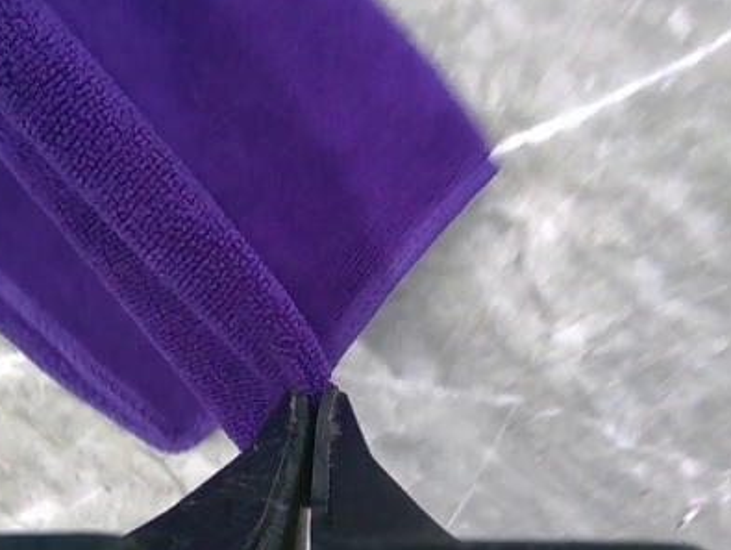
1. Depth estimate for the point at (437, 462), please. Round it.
25 centimetres
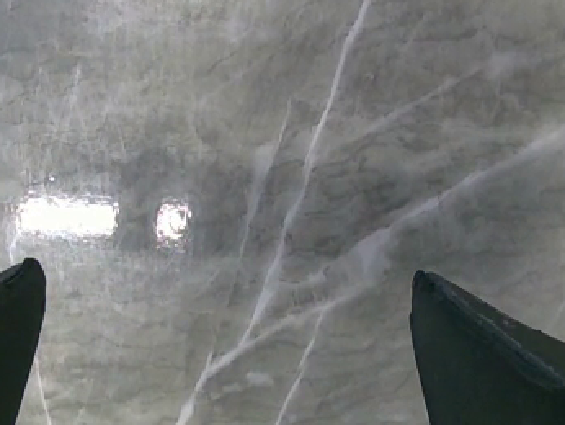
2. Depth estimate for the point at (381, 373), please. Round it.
21 centimetres
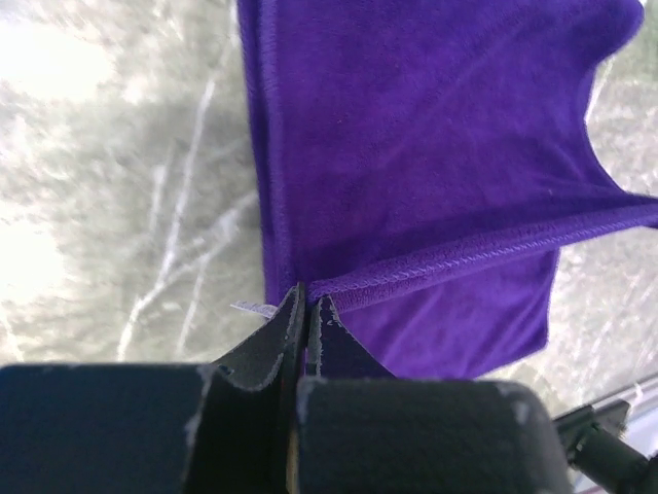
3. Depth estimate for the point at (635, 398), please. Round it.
58 centimetres
